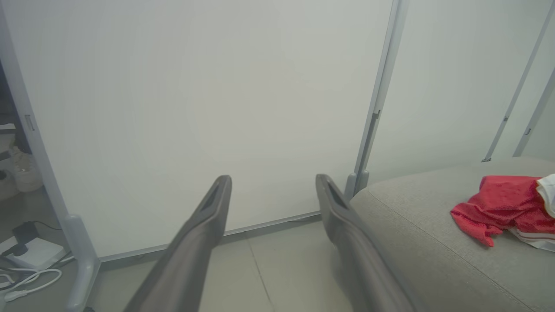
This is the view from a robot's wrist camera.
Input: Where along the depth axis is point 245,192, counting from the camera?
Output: 73.0 centimetres
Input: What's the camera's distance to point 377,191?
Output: 58.2 centimetres
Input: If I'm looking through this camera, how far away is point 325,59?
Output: 65.0 centimetres
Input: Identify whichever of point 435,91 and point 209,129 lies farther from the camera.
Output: point 435,91
